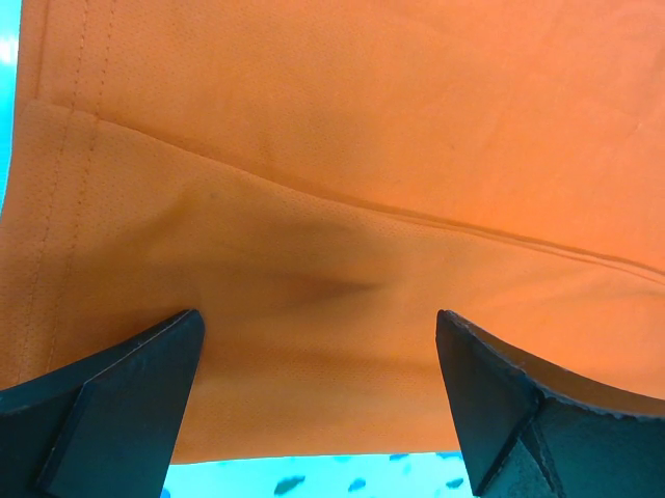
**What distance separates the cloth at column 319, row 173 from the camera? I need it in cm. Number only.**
15.2

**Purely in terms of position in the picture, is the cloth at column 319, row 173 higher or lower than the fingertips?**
higher

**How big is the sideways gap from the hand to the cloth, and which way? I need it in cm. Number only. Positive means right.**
+0.1

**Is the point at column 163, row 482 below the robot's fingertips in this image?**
yes

